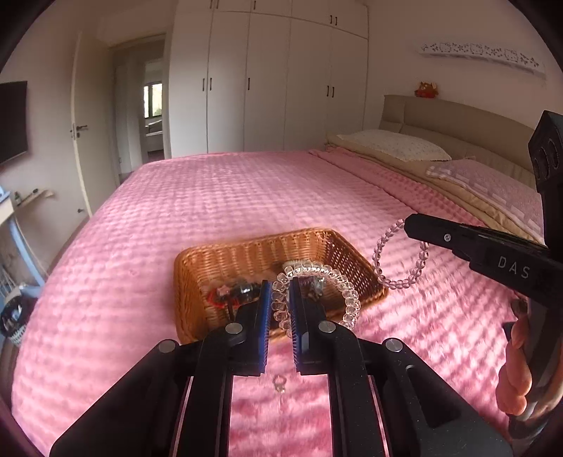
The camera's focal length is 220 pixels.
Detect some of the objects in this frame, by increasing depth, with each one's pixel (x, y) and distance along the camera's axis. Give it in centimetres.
small ring: [279, 381]; 21.5 cm
brown wicker basket: [198, 270]; 33.8 cm
white pillow: [405, 148]; 98.7 cm
red plush toy: [425, 90]; 117.3 cm
white door: [188, 85]; 146.5 cm
white door: [276, 50]; 151.5 cm
white door: [227, 84]; 158.4 cm
white door: [349, 56]; 168.8 cm
white door: [308, 83]; 178.6 cm

